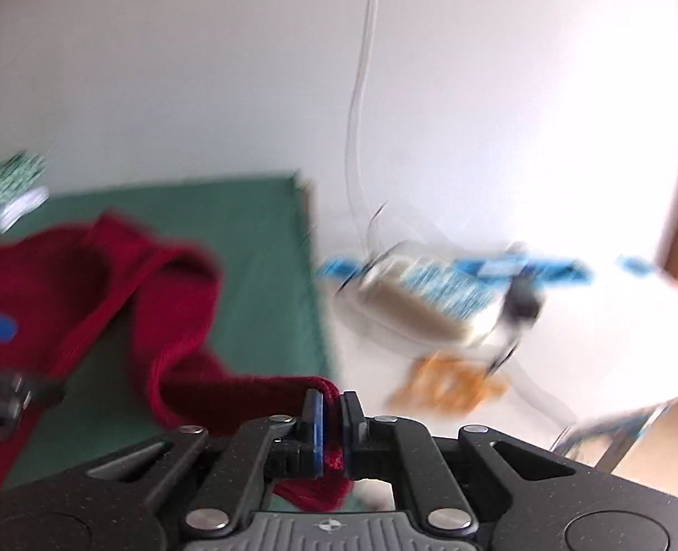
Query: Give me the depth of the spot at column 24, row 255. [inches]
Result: About 15.3 inches from the camera.
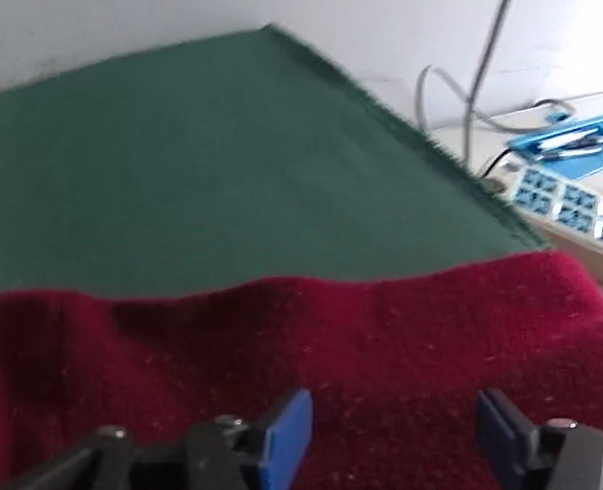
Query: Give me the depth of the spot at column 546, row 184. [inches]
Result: About 17.3 inches from the camera.
